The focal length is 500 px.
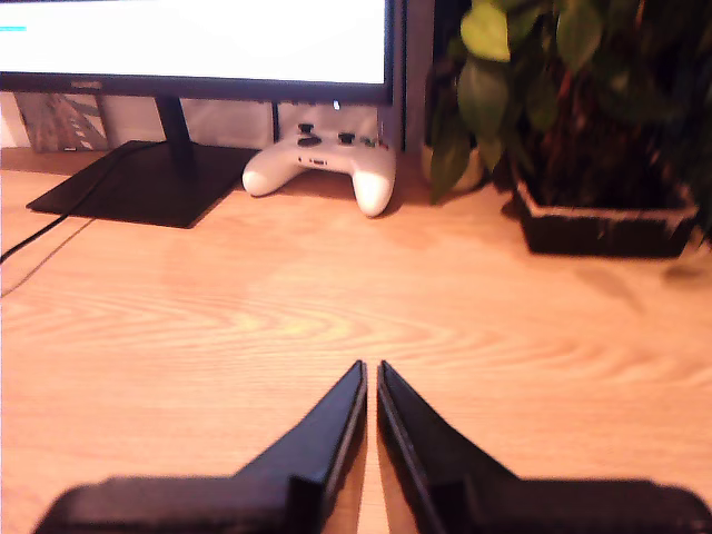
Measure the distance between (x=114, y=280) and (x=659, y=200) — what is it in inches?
18.23

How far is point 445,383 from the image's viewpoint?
0.997 ft

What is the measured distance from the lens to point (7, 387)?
0.312 metres

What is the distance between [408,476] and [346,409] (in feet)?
0.067

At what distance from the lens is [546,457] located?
0.261 m

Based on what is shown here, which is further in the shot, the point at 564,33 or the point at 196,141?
the point at 196,141

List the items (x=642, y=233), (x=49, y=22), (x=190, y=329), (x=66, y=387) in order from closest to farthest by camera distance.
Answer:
(x=66, y=387) → (x=190, y=329) → (x=642, y=233) → (x=49, y=22)

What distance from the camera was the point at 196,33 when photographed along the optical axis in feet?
1.332

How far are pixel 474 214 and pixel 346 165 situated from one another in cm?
13.0

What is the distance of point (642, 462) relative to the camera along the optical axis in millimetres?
257

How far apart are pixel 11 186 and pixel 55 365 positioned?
1.112ft

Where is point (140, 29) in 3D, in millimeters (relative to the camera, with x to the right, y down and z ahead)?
(-181, -195, 416)

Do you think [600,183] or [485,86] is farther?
[600,183]

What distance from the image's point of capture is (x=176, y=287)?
1.292 feet

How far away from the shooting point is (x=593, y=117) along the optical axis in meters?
0.427

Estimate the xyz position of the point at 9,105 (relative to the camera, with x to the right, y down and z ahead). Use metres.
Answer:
(-0.449, -0.207, 0.644)

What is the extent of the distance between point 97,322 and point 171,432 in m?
0.127

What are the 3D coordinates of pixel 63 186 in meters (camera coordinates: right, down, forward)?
(-0.319, -0.086, 0.543)

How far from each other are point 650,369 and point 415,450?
27.9 cm

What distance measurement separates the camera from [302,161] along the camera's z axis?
1.661 feet

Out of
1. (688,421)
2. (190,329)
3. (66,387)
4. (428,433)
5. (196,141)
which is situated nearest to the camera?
(428,433)

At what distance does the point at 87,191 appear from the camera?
1.729 feet
